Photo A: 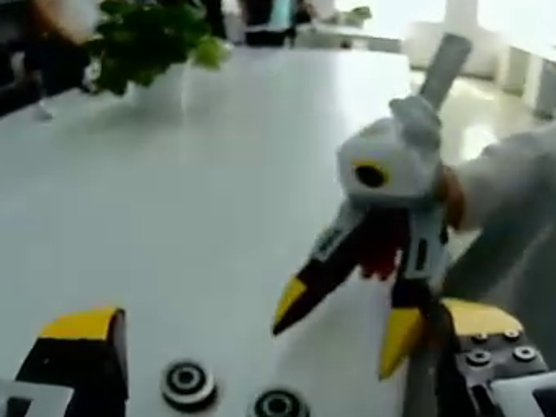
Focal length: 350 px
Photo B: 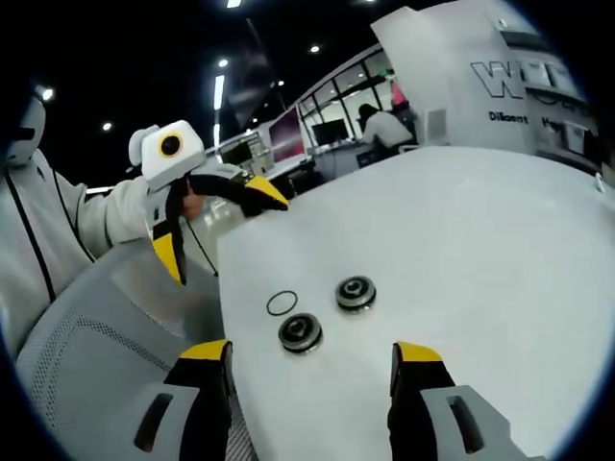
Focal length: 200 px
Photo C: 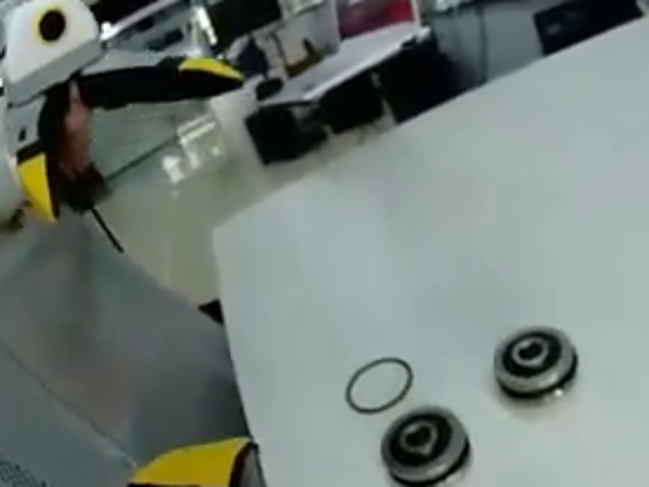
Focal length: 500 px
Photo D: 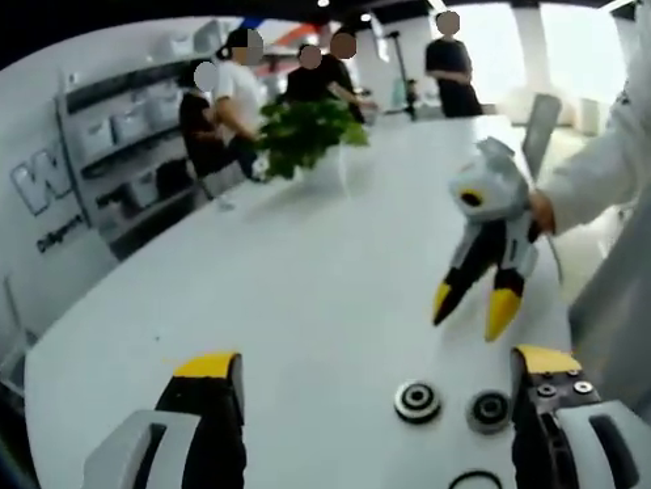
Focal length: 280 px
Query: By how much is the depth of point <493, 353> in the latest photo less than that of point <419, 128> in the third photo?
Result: 46.7 centimetres
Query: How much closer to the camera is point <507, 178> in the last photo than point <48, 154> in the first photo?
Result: 39.1 centimetres
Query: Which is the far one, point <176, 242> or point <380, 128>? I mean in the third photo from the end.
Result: point <380, 128>
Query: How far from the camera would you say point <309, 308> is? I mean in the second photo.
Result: about 22.7 centimetres
